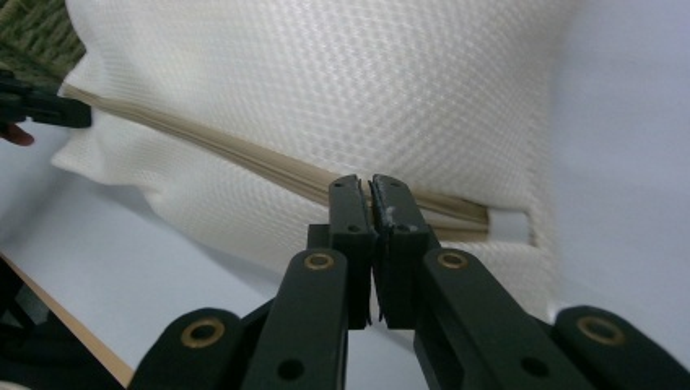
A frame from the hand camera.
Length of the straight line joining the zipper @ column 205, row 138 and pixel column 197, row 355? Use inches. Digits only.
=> 5.5
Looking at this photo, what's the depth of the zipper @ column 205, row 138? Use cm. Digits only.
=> 17.2
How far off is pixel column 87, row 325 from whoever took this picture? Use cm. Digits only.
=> 29.0
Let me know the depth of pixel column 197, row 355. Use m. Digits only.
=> 0.051
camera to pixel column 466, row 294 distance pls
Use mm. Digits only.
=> 60
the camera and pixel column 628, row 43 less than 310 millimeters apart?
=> Yes
